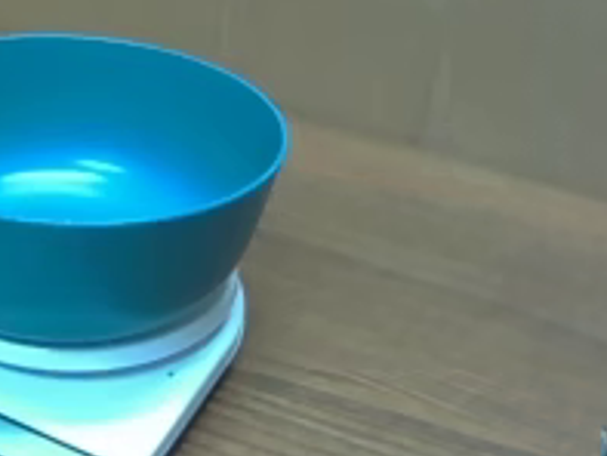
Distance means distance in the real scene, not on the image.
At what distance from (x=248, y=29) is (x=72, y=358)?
0.36m

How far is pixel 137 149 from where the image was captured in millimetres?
448

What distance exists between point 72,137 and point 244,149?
0.09 m

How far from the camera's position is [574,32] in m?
0.60

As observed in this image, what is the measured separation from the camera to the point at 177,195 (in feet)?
1.45

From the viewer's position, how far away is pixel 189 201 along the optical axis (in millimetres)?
437

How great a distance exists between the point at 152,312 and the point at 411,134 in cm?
34.1

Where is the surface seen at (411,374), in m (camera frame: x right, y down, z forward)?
(0.042, 0.060, 0.443)

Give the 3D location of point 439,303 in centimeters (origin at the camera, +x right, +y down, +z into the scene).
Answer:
(6.0, 3.4, 49.6)

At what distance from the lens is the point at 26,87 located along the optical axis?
432mm

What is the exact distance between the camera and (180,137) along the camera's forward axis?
1.440 ft

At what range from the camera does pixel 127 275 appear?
0.33 metres

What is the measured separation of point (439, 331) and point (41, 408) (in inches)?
7.80

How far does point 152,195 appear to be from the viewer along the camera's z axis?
44.5 centimetres

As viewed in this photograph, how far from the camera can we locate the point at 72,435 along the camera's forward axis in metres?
0.34

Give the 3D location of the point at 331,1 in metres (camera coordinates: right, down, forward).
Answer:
(0.015, -0.143, 0.637)

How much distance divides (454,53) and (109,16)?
0.24 metres
